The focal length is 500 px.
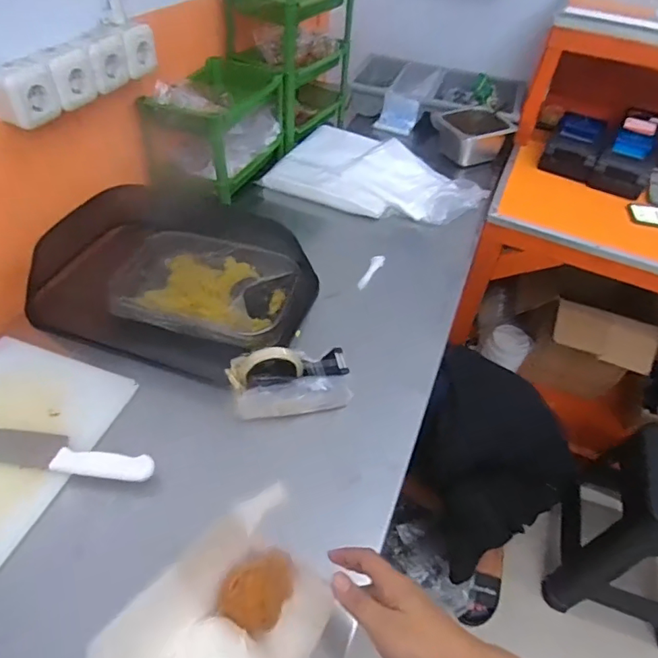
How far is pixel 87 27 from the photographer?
830 mm

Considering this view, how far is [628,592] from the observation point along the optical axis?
1.366 meters

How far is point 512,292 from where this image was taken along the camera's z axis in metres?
1.485

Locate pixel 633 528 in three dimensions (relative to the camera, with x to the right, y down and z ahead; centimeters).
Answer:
(80.6, 52.9, 132.4)

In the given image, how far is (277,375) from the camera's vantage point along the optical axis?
71.9 centimetres

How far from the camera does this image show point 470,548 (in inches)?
54.91

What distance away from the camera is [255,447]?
31.61 inches

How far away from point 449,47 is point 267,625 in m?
1.606

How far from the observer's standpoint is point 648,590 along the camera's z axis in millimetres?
1341

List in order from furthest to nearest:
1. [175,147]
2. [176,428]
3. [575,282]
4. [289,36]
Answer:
1. [575,282]
2. [289,36]
3. [175,147]
4. [176,428]

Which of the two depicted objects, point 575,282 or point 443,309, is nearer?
point 443,309

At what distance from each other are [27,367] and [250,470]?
380 mm

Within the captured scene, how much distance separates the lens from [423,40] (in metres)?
1.560

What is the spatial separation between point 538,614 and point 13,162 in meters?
1.677

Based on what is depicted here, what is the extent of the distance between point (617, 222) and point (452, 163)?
18.29 inches

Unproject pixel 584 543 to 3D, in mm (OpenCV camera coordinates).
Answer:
(715, 600, 1398)

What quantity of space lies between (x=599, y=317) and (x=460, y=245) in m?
0.539

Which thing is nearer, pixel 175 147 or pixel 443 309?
pixel 175 147

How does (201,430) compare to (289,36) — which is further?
(289,36)

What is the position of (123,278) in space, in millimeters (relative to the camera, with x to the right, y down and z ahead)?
(-352, -87, 856)

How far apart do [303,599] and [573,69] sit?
1433 millimetres

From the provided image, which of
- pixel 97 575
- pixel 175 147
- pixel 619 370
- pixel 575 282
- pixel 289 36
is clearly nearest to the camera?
pixel 97 575

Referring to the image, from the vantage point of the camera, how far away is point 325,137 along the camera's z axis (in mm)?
1371
